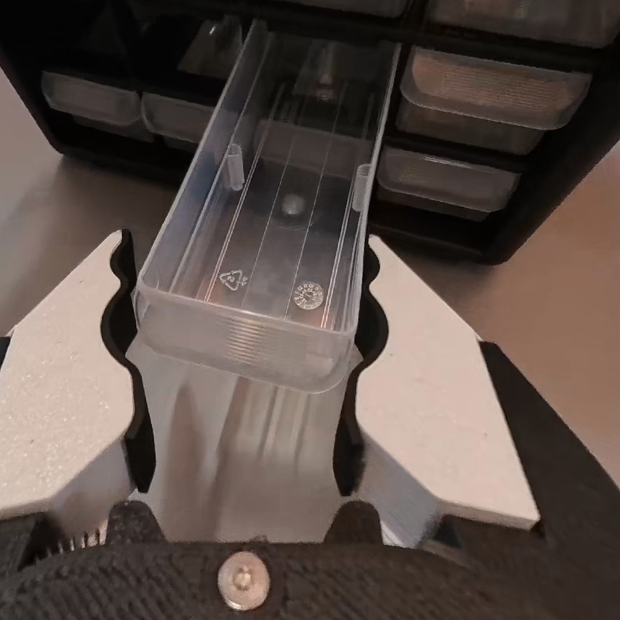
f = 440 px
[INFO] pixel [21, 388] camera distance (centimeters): 7
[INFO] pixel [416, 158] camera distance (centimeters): 19
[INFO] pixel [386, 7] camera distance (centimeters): 14
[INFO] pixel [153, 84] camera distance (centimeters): 19
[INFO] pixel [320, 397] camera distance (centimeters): 21
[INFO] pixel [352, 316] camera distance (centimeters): 11
